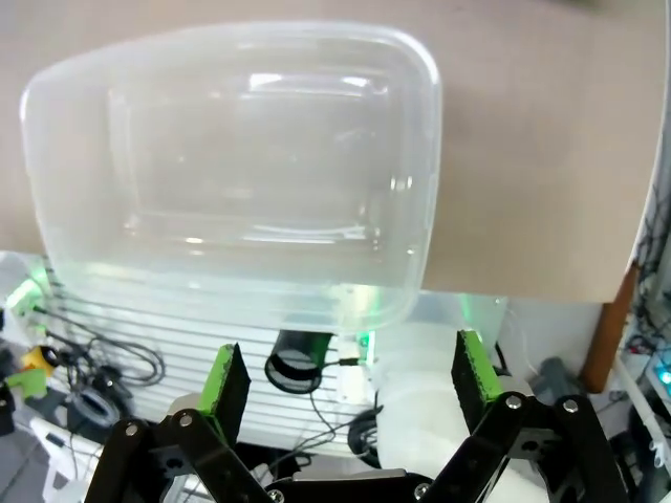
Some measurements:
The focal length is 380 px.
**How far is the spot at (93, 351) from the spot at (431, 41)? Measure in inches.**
31.1 inches

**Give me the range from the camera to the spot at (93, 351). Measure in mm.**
661 millimeters

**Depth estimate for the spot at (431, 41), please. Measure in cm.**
26.4 centimeters

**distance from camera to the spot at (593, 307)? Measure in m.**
1.319 meters

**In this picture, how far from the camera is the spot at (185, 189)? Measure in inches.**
13.6 inches

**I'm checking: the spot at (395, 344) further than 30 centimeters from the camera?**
Yep

